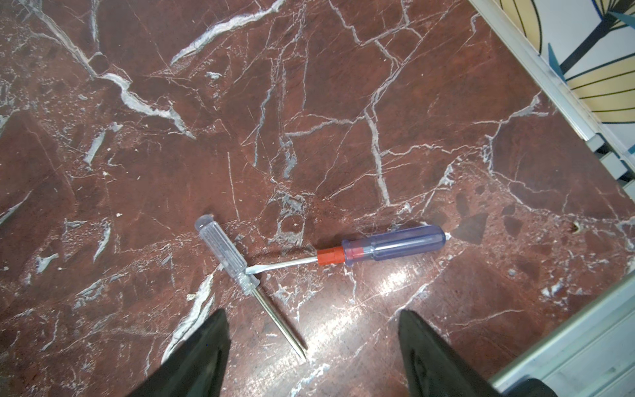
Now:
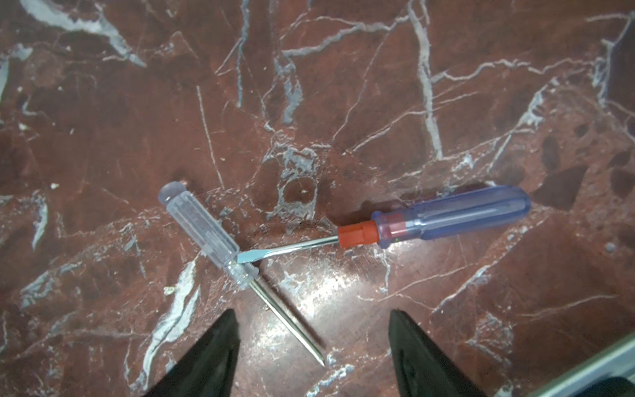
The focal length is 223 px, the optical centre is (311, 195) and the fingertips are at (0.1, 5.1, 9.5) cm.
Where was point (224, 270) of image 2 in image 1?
[235, 280]
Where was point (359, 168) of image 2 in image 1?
[334, 210]
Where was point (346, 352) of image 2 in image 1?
[323, 352]
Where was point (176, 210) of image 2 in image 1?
[206, 234]
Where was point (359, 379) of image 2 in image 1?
[333, 377]
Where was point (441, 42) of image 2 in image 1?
[385, 132]
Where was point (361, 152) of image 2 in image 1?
[335, 198]
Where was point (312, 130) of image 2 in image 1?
[302, 183]
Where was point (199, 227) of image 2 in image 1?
[221, 247]
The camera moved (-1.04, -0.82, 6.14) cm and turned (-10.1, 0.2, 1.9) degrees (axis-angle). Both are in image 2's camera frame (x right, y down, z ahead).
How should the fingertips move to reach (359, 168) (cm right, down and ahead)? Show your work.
Same point in image 1: (334, 210)
Lens distortion: small
Corrected for the turn = (334, 210) rotated by (10.1, -0.2, -1.9) degrees = (333, 170)
Shift in x = 333 - 359 = -26 px
Pixels from centre = 333 - 311 = 22 px
Depth = (focal length * move right - pixels from centre * move ahead) / shift = (223 * (-1.04) - 22 * 6.14) / (-26) = (-231.92 - 135.08) / (-26) = -367 / (-26) = 14.1 cm
Right of the camera = (x - centre x) * depth / focal length = (359 - 311) * 14.1 / 223 = 3.0 cm
Down from the camera = (y - centre y) * depth / focal length = (168 - 195) * 14.1 / 223 = -1.7 cm
Offset = (right, down, depth) - fingertips = (3.0, -1.7, 14.1) - (0.1, 5.1, 9.5) = (2.9, -6.8, 4.6) cm
Between the fingers? no
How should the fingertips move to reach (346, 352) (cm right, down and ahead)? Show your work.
Same point in image 1: (323, 352)
Lens distortion: small
Corrected for the turn = (323, 352) rotated by (10.1, -0.2, -1.9) degrees = (325, 299)
Shift in y = 299 - 352 = -53 px
Pixels from centre = 299 - 195 = 104 px
Depth = (focal length * move down - pixels from centre * move ahead) / shift = (223 * (-0.82) - 104 * 6.14) / (-53) = (-182.86 - 638.56) / (-53) = -821.42 / (-53) = 15.5 cm
Right of the camera ≈ 2.4 cm
Down from the camera ≈ 10.2 cm
Offset = (right, down, depth) - fingertips = (2.4, 10.2, 15.5) - (0.1, 5.1, 9.5) = (2.3, 5.1, 6.0) cm
Between the fingers? no
